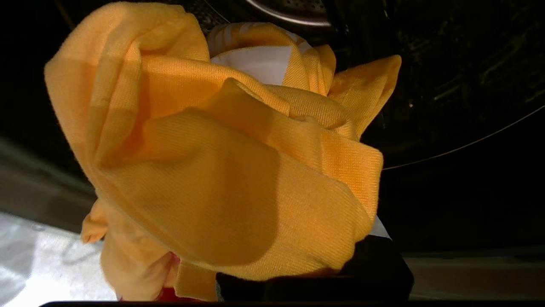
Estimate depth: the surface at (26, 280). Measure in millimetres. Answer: 473 millimetres
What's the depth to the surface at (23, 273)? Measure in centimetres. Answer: 47.8 centimetres
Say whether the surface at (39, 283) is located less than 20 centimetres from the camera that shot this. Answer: no
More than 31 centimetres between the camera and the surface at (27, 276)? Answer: yes
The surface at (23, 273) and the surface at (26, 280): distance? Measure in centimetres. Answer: 1.6 centimetres
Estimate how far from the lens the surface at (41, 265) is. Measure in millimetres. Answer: 490 millimetres
